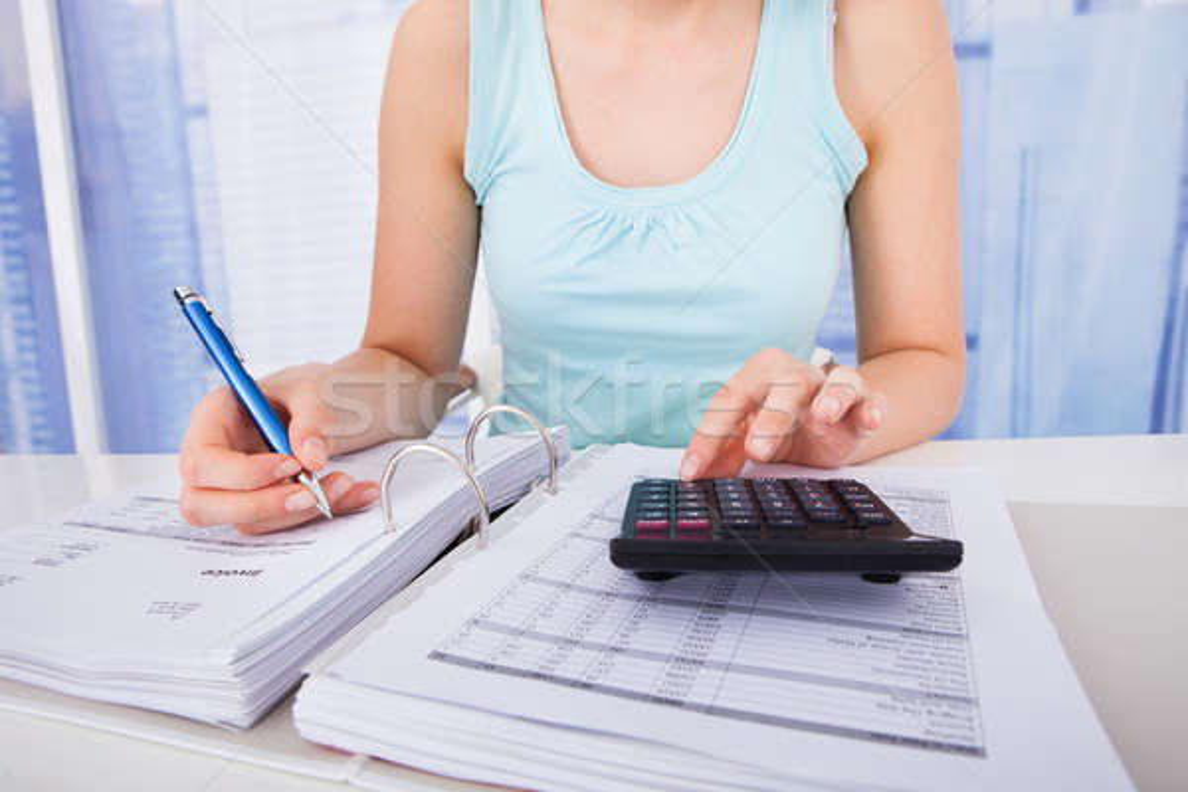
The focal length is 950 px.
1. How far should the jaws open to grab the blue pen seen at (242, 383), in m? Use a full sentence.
To fit around the blue pen seen at (242, 383), the fingers should spread 0.011 m.
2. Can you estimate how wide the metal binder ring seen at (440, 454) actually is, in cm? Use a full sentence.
The width across the metal binder ring seen at (440, 454) works out to 4.9 cm.
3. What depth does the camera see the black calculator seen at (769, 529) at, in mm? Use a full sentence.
The estimated depth of the black calculator seen at (769, 529) from the camera is 366 mm.
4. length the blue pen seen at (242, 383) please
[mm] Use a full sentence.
Based on the photo, the length of the blue pen seen at (242, 383) is estimated at 137 mm.
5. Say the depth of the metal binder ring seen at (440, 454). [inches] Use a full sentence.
The distance between the lens and the metal binder ring seen at (440, 454) is 16.6 in.
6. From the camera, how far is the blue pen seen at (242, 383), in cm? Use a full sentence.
The z-distance from the camera to the blue pen seen at (242, 383) is 46.8 cm.
